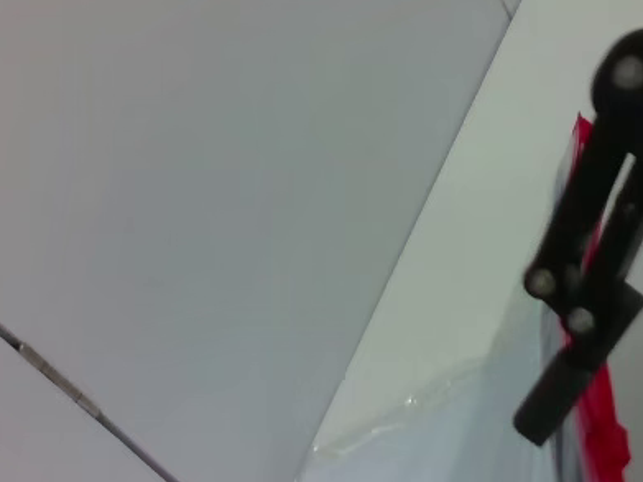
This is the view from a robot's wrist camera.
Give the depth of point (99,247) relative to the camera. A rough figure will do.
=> Its depth is about 41cm.
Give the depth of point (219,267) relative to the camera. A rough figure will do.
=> Its depth is about 46cm.
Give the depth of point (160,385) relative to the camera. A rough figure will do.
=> Its depth is about 43cm.
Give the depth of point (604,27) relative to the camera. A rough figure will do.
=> Its depth is about 62cm.
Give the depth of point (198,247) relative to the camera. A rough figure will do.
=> Its depth is about 45cm.
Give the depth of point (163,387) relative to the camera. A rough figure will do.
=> Its depth is about 43cm.
